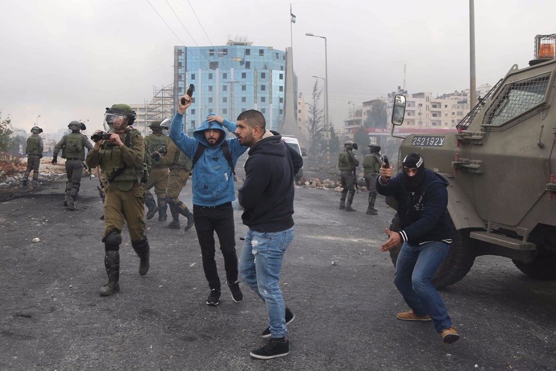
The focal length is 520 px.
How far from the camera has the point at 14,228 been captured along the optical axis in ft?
27.7

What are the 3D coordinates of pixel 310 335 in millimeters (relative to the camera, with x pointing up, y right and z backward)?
(-1200, 261, -4145)

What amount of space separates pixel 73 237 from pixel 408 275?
5.43m

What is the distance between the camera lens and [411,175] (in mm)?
4039

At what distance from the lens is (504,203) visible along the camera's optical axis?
4.67 metres

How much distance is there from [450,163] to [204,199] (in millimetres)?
2482

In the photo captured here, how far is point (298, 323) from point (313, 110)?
60092 millimetres

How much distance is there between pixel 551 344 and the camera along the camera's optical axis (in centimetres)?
410

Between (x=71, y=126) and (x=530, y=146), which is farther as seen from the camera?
(x=71, y=126)

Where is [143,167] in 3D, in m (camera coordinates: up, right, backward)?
(0.18, -1.40, -5.40)

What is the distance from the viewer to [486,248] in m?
5.09

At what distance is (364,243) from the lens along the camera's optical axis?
8266mm

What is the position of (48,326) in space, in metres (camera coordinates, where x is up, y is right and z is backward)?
(-1.14, -1.85, -4.20)

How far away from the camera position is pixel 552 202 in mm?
4227

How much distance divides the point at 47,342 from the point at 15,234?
470 centimetres

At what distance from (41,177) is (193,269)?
16.8 m

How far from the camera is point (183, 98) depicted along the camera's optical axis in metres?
4.37

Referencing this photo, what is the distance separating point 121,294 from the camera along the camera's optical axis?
16.6ft

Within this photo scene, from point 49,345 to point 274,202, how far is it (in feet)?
6.45

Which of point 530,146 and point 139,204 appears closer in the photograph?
point 530,146

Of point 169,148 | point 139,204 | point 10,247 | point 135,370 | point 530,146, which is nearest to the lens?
point 135,370

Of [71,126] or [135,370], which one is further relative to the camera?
[71,126]

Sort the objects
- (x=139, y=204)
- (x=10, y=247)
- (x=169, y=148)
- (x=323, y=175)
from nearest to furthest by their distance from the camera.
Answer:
(x=139, y=204) < (x=10, y=247) < (x=169, y=148) < (x=323, y=175)
